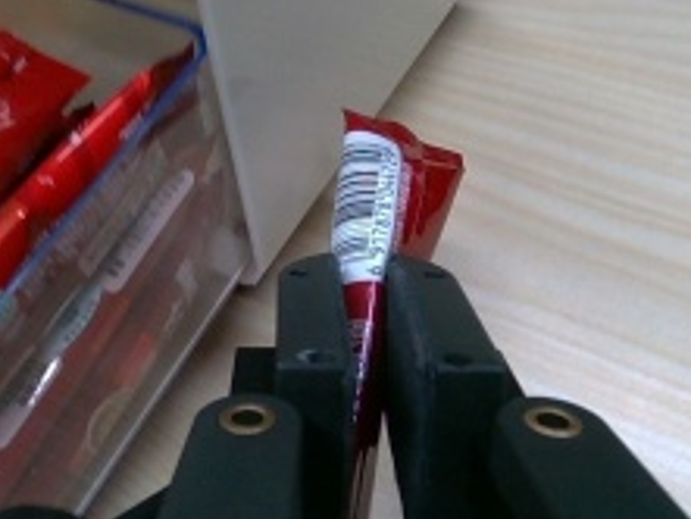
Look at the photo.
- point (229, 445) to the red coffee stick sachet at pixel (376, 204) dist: 0.056 m
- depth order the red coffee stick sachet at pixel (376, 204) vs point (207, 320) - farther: point (207, 320)
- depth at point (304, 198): 0.159 m
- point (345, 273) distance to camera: 0.102 m
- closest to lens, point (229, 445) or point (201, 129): point (229, 445)
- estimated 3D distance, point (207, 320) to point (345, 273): 0.054 m
